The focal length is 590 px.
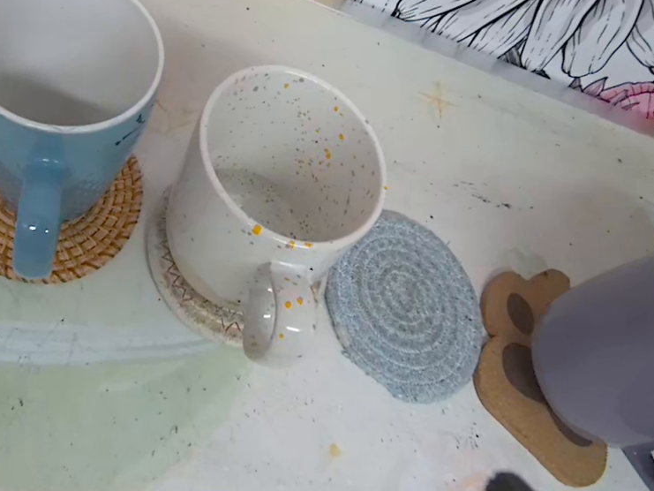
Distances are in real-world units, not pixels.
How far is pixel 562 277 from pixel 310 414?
0.220 metres

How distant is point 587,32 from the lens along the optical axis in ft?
1.768

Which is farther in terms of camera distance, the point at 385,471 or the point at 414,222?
the point at 414,222

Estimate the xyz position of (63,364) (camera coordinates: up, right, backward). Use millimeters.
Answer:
(-53, -129, -279)

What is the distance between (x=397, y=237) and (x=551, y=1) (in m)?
0.259

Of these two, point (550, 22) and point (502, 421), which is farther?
point (550, 22)

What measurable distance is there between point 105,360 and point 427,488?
0.181 m

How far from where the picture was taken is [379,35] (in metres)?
0.480

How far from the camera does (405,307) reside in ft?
1.232

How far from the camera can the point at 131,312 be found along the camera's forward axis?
0.995 ft

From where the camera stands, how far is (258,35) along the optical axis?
0.423m

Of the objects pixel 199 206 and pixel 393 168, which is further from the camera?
pixel 393 168

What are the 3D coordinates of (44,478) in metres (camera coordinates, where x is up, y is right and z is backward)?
(-0.095, -0.126, -0.258)

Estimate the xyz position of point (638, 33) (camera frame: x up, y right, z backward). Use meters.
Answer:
(0.171, 0.259, -0.538)

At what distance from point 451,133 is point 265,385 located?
0.244 meters

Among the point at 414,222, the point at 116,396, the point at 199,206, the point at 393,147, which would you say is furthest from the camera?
the point at 393,147

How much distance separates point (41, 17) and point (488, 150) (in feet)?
1.127

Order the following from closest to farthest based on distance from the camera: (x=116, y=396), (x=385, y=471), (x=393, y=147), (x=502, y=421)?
(x=116, y=396) < (x=385, y=471) < (x=502, y=421) < (x=393, y=147)

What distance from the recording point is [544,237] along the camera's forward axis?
46.4 centimetres

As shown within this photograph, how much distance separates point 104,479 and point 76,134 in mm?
150

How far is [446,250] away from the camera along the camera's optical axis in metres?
0.409

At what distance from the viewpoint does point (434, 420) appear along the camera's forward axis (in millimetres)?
361

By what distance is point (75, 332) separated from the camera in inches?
11.29
